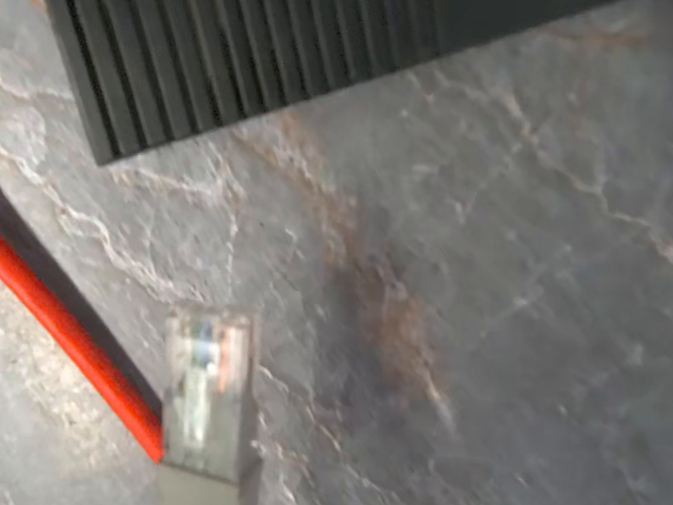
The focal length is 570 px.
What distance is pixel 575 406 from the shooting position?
5.09 inches

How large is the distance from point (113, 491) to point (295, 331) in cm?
5.7

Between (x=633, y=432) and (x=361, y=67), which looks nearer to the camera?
(x=361, y=67)

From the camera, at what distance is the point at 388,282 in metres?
0.118

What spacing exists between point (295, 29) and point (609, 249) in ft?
0.244

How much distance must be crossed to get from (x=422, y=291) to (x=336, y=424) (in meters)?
0.032

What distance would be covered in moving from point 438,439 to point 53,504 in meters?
0.090

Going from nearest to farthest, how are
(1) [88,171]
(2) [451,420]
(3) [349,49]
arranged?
(3) [349,49] → (1) [88,171] → (2) [451,420]

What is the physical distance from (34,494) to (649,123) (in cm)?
14.4

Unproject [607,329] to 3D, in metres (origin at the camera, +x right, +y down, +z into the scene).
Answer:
(0.050, 0.015, 0.126)

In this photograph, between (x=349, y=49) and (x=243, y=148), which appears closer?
(x=349, y=49)

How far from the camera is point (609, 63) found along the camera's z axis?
0.373 ft

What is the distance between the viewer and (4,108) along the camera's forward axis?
0.101 meters

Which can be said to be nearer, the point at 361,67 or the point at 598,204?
the point at 361,67

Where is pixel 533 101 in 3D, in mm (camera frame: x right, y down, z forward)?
(33, -24, 114)

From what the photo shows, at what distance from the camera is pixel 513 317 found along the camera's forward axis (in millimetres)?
123

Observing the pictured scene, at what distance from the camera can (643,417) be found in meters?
0.131

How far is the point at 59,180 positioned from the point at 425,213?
0.071 meters

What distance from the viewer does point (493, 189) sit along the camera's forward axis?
0.116 metres

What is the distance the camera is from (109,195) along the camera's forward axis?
0.107m

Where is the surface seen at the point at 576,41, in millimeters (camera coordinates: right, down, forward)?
(39, -33, 112)

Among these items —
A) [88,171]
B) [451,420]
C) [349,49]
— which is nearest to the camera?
[349,49]

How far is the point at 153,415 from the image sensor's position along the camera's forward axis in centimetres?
11.8
